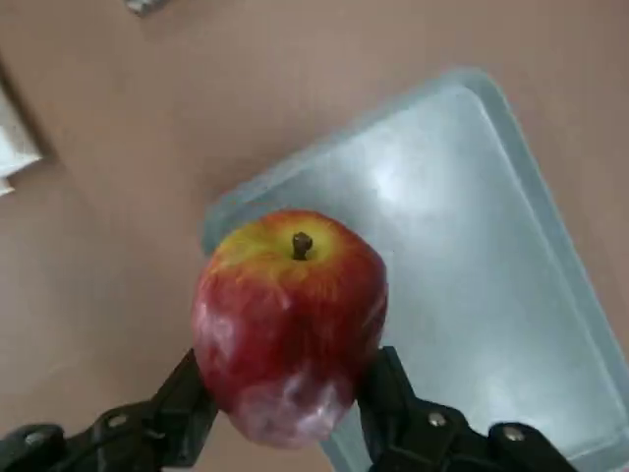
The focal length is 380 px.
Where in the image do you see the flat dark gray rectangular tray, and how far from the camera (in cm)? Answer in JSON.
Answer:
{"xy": [472, 257], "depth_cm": 29.8}

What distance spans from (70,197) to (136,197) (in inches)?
2.26

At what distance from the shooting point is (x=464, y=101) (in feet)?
0.91

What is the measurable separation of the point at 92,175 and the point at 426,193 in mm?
269

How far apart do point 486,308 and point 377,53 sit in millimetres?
215

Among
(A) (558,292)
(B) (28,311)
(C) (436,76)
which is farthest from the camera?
(B) (28,311)

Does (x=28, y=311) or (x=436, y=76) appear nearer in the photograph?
(x=436, y=76)

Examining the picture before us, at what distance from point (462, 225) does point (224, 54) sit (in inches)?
8.80

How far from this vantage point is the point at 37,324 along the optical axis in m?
0.34

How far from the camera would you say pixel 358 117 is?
0.942ft

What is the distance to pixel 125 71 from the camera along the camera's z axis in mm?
292

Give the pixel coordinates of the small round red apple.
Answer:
[290,324]

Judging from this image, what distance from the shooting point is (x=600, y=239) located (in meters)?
0.29

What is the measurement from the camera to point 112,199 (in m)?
0.31

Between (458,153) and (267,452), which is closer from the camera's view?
(458,153)

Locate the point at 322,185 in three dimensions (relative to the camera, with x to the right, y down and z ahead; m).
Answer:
(0.004, -0.043, 0.297)

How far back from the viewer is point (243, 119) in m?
0.29

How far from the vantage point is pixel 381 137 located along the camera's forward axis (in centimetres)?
28.6

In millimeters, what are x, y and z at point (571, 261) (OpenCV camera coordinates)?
(195, 16, 290)
